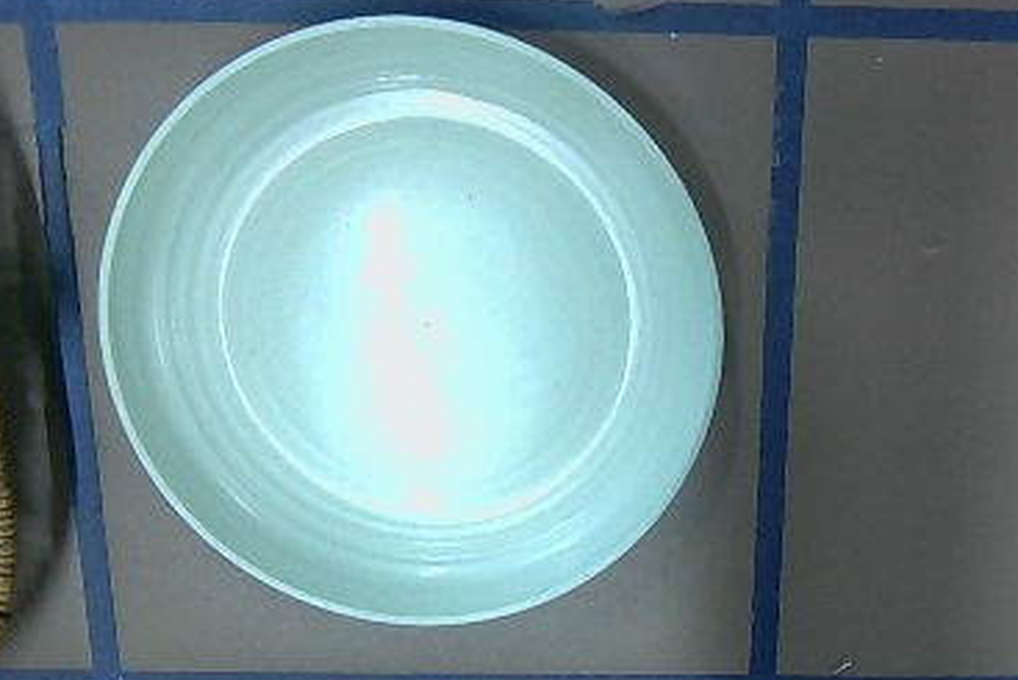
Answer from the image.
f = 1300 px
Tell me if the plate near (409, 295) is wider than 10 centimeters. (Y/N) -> Y
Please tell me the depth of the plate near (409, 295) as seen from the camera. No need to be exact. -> 43 centimeters
